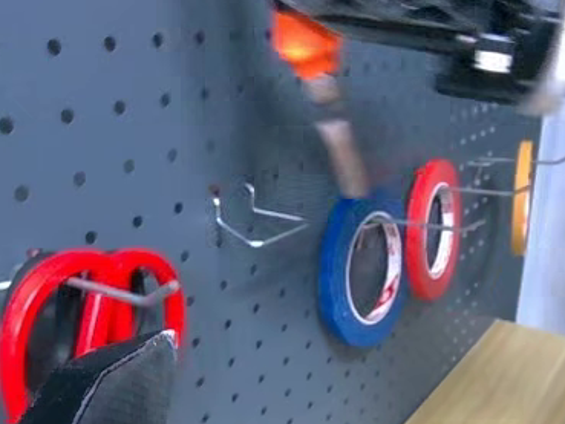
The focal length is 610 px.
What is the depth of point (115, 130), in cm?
24.1
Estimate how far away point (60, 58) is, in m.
0.215
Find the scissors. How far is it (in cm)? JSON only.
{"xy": [104, 320], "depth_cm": 21.2}
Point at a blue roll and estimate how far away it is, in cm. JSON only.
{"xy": [363, 331], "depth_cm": 42.3}
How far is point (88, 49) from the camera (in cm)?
22.3
